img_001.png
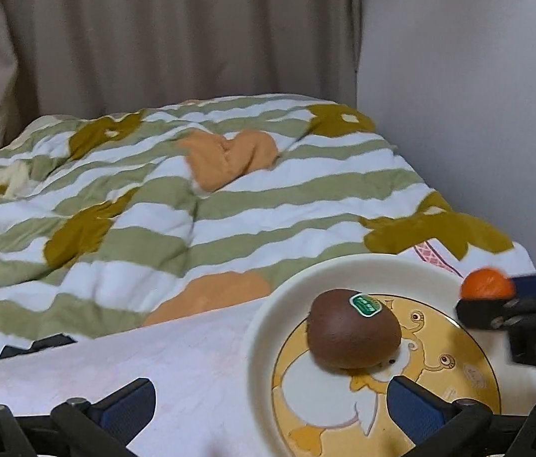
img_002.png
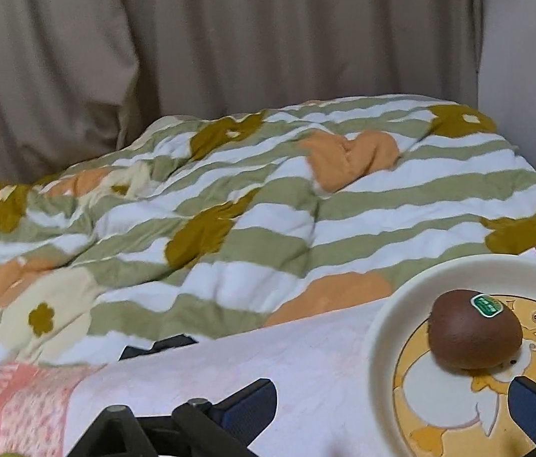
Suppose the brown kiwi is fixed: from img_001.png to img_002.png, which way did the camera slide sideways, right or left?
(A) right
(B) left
B
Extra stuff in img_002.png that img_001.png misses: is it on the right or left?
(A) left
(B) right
A
